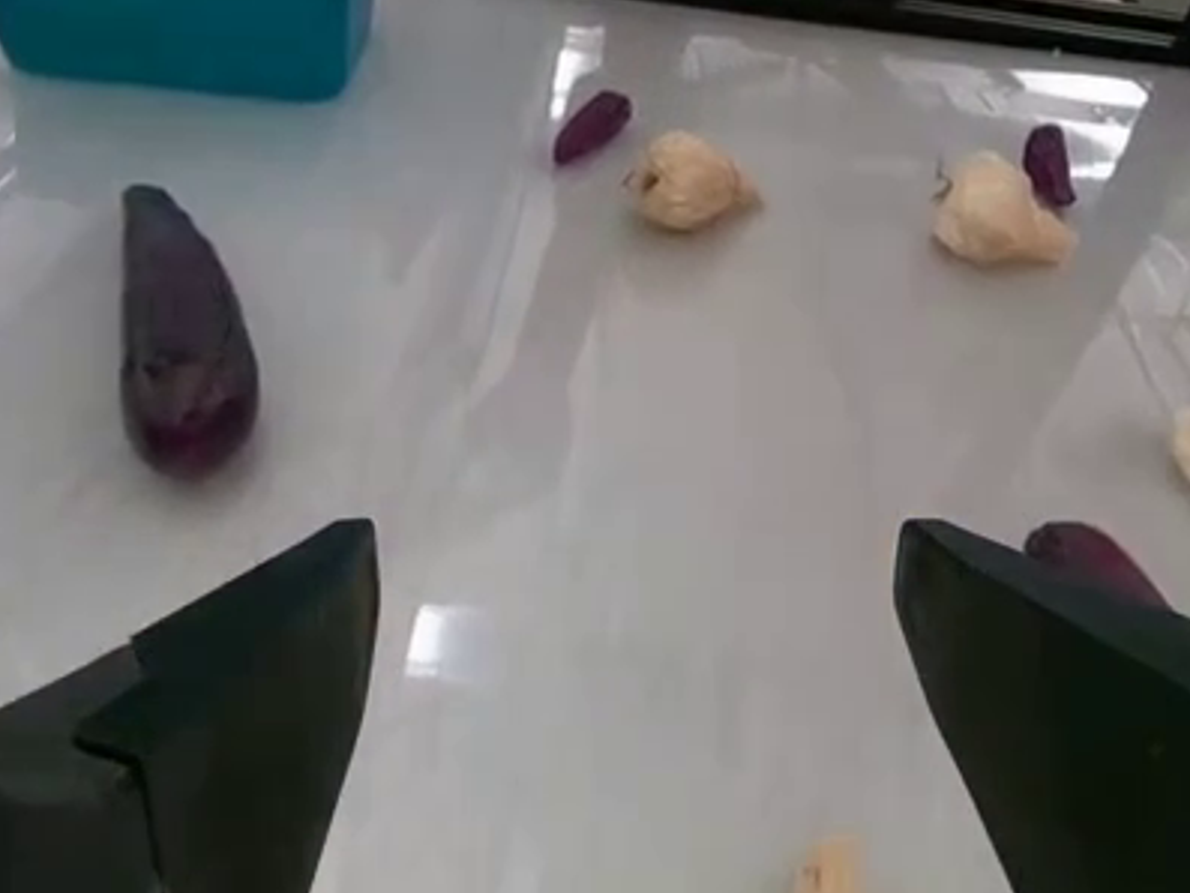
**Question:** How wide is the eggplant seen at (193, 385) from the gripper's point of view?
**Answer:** 3.7 centimetres.

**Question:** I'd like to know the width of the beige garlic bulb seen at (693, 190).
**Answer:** 4.3 centimetres.

